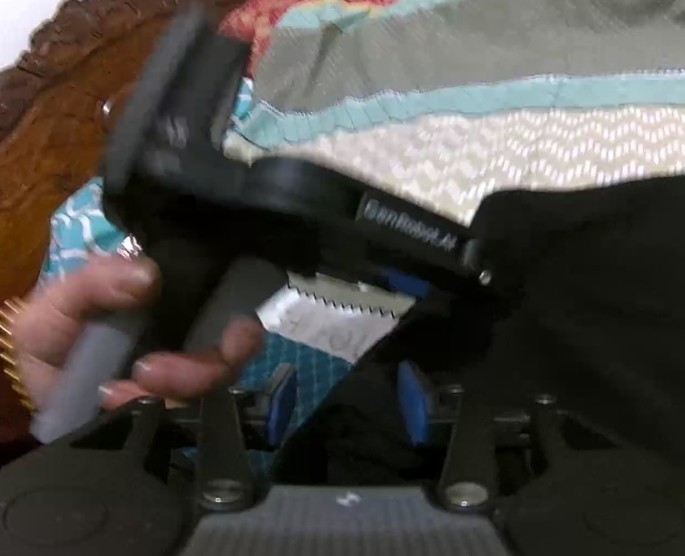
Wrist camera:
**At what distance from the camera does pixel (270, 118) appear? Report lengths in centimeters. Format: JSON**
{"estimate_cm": 74.2}

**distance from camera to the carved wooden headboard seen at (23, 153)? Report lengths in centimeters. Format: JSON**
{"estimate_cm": 72.1}

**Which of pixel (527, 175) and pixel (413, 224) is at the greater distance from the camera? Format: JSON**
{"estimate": "pixel (527, 175)"}

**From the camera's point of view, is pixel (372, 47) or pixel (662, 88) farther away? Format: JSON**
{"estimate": "pixel (372, 47)"}

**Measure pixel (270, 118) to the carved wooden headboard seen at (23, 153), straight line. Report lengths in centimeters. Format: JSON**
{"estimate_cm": 60.6}

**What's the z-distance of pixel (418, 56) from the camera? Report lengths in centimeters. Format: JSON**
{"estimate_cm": 58.8}

